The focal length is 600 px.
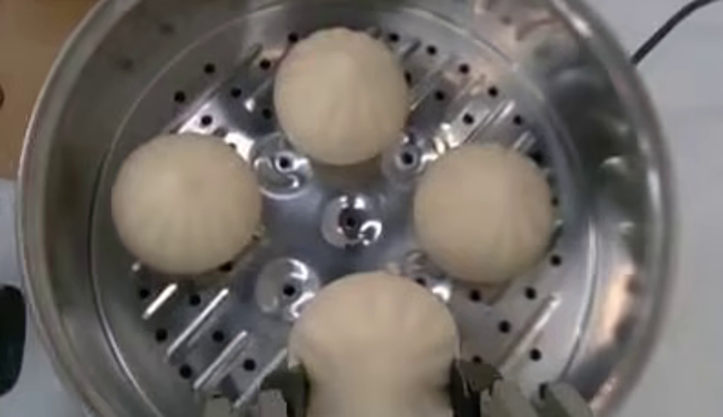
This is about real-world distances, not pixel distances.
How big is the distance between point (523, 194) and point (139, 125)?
217 mm

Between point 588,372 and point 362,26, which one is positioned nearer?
point 588,372

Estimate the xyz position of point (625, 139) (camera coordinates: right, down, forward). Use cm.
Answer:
(12.8, -3.3, 29.7)

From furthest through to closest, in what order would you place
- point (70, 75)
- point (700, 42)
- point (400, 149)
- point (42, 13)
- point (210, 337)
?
point (42, 13), point (700, 42), point (400, 149), point (210, 337), point (70, 75)

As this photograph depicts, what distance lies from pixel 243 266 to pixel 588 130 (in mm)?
198

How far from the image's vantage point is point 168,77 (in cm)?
35.7

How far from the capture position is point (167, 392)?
11.83 inches

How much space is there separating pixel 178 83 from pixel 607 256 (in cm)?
26.1

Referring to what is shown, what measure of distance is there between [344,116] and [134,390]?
17.3 cm

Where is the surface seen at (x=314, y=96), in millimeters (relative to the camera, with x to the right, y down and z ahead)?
(-24, -57, 314)

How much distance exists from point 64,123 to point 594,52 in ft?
0.847

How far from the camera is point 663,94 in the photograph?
1.796 feet

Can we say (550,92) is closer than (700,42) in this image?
Yes

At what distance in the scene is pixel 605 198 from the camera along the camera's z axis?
1.024 ft

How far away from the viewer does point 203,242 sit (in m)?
0.296

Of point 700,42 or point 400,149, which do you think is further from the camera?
point 700,42

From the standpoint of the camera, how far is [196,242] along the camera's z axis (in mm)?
294

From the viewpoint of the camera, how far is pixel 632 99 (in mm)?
293

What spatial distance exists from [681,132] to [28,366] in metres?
0.913

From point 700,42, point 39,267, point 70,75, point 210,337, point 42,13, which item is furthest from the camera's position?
point 42,13

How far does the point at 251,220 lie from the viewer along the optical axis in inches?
12.29

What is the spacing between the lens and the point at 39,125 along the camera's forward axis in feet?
0.877

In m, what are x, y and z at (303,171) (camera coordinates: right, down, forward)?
(-0.033, -0.021, 0.348)
